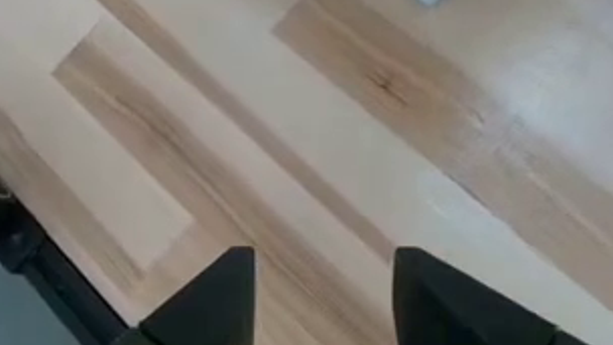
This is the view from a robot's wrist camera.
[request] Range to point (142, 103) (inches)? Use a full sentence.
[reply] The depth of point (142, 103) is 12 in.
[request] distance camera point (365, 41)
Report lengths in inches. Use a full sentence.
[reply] The image puts point (365, 41) at a depth of 12 in.
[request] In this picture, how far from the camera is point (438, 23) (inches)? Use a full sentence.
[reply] The camera is separated from point (438, 23) by 12 in.
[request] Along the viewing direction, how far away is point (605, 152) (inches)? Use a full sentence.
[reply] The estimated depth of point (605, 152) from the camera is 11 in.
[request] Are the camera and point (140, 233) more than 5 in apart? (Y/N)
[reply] Y.
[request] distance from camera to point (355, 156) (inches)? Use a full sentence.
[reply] Point (355, 156) has a depth from the camera of 11 in.
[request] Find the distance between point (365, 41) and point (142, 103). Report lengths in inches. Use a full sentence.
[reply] The distance of point (365, 41) from point (142, 103) is about 4 in.
